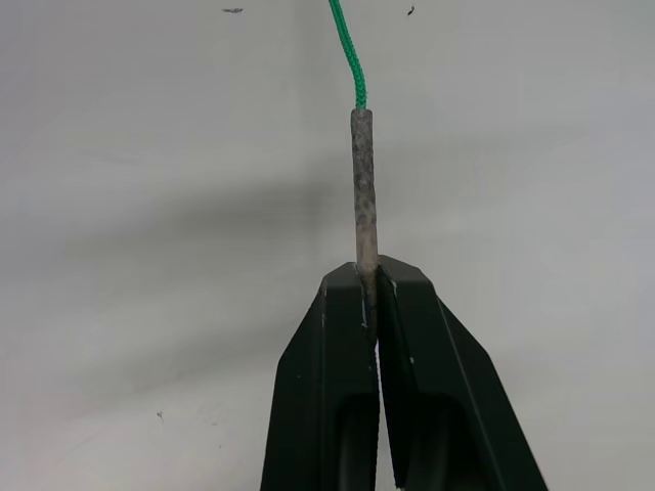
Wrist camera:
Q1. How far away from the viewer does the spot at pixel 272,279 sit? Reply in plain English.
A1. The depth is 5.2 inches.

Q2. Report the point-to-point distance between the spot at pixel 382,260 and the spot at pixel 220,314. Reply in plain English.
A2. I get 2.4 inches.

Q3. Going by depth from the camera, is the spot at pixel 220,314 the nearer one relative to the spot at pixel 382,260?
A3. no

